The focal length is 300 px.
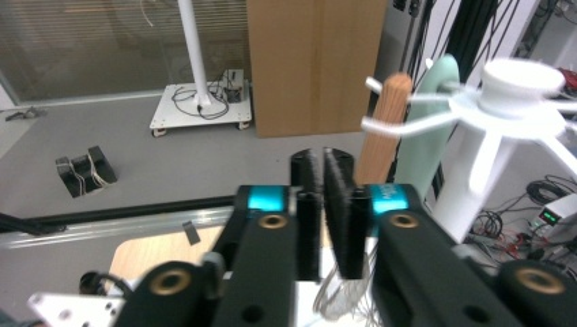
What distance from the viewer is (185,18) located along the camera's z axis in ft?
5.77

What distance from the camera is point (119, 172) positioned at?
5.456 ft

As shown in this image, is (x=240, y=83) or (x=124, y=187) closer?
(x=124, y=187)

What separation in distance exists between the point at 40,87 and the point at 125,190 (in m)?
1.46

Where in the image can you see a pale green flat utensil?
(421,161)

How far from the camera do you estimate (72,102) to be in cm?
230.8

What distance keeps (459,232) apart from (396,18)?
6.785ft

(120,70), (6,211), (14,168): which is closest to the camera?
(6,211)

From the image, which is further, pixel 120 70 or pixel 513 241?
pixel 120 70

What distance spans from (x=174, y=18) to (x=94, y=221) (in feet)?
5.01

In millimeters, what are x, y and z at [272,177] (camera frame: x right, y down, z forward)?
(-87, 84, 1623)

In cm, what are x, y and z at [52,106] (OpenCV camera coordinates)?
(-183.1, -43.0, 227.3)

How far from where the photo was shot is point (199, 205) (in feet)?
4.78

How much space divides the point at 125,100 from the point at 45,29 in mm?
655

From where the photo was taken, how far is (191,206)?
4.752 ft

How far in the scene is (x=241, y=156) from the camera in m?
1.77

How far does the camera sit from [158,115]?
201.2 centimetres

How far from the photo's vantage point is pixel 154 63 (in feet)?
7.54
